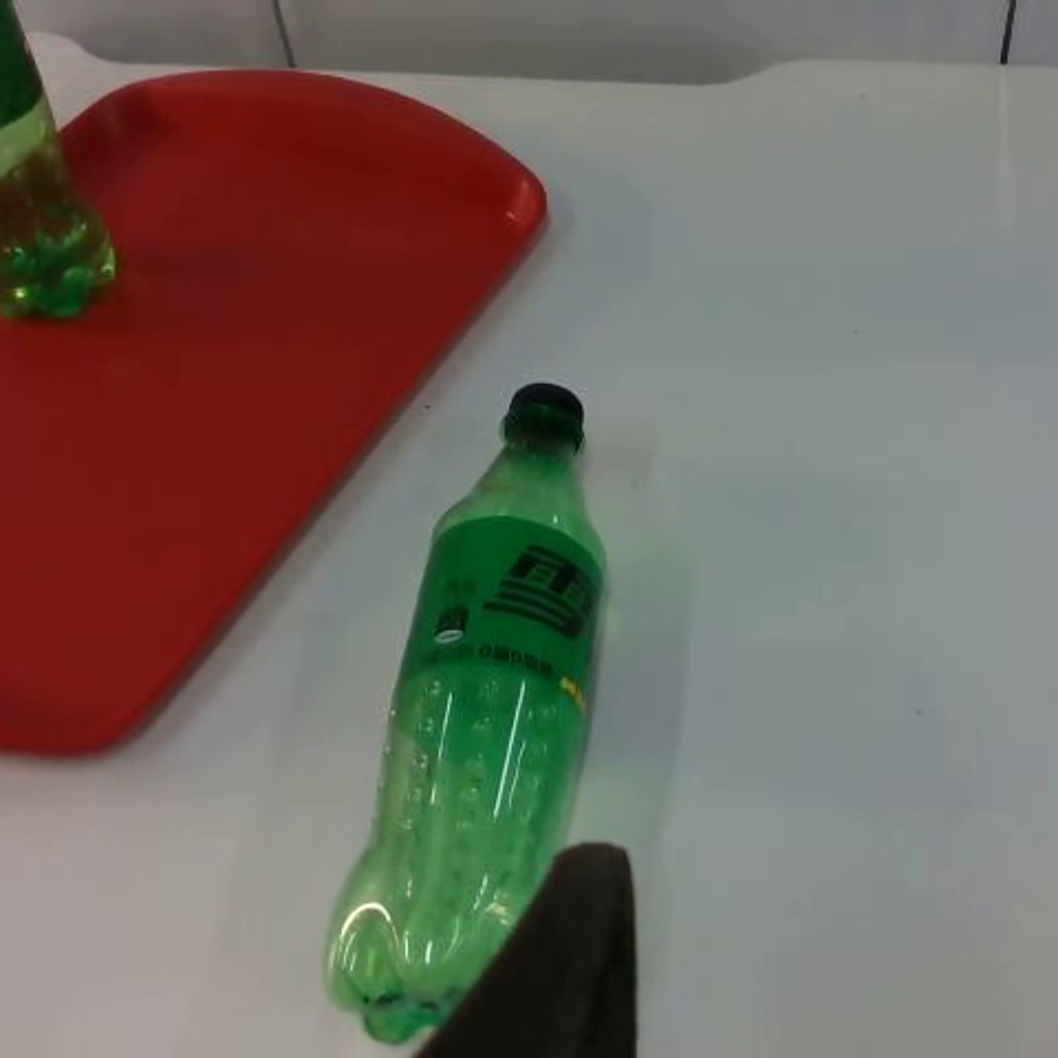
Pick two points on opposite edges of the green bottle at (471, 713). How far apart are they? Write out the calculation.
Actual size: about 5.9 cm
Endpoints: (396, 694), (582, 742)
Size in the image = sqrt((582 - 396)^2 + (742 - 694)^2) = 192 px
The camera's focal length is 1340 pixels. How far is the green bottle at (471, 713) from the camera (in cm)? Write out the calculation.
Distance from the camera = focal length * actual size / size in the image = 1340 * 5.9 / 192 = 41.2 cm
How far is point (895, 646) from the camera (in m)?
0.479
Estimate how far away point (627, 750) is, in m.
0.454
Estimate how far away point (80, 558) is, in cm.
51.2
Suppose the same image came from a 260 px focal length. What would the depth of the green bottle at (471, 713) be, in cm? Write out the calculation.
Distance from the camera = focal length * actual size / size in the image = 260 * 5.9 / 192 = 8.0 cm
